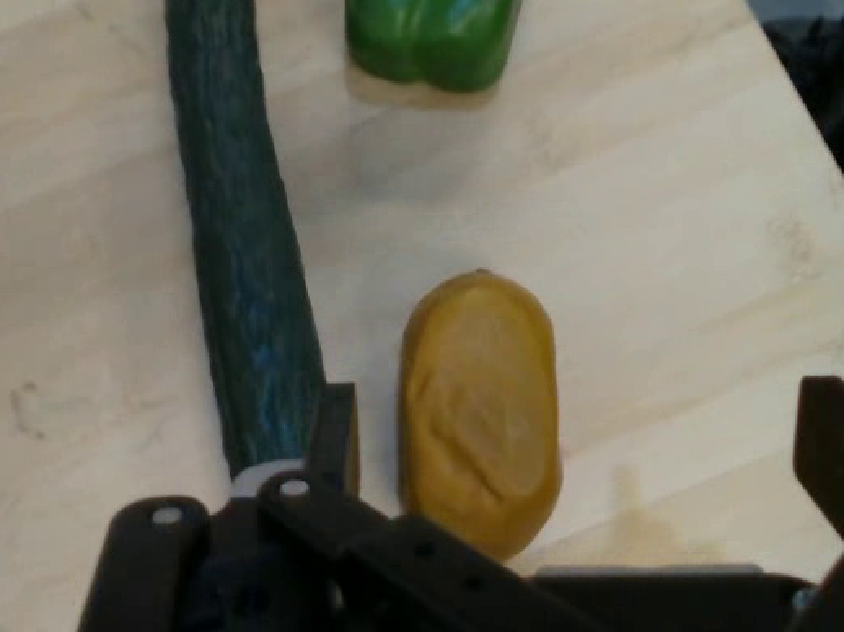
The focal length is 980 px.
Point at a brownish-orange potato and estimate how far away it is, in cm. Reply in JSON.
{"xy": [479, 461], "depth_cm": 29.7}
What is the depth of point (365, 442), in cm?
35.7
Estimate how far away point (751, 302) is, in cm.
35.8
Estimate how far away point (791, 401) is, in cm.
34.8
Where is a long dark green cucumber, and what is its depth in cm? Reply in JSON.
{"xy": [259, 326], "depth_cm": 33.0}
